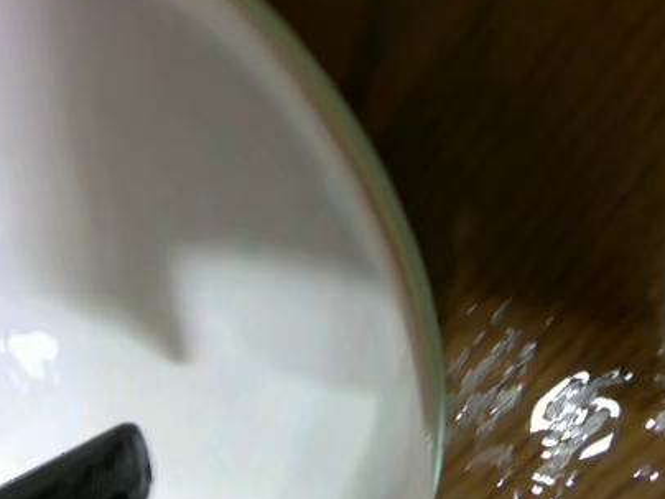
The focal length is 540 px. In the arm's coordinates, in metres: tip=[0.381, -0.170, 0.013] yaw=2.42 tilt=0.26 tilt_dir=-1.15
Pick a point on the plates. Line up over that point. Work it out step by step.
Plates: at (127, 228)
Going straight down, the gripper lands at: (424, 408)
Error right in the image: about -0.070 m
Error up in the image: about 0.034 m
Image right, in the arm's axes = (cos(yaw), sin(yaw)) = (cos(2.42), sin(2.42)) = (-0.751, 0.661)
Image up, in the arm's axes = (-sin(yaw), cos(yaw)) = (-0.661, -0.751)
Move = error right * image right + error up * image up = -0.070 * (-0.751, 0.661) + 0.034 * (-0.661, -0.751) = (0.030, -0.072) m
Goal = tip + move = (0.381, -0.170) + (0.030, -0.072) = (0.411, -0.242) m
Distance to move = sqrt(0.030^2 + (-0.072)^2) = 0.078 m
Already lined up (within 0.02 m)? 0.078 >= 0.02, so no
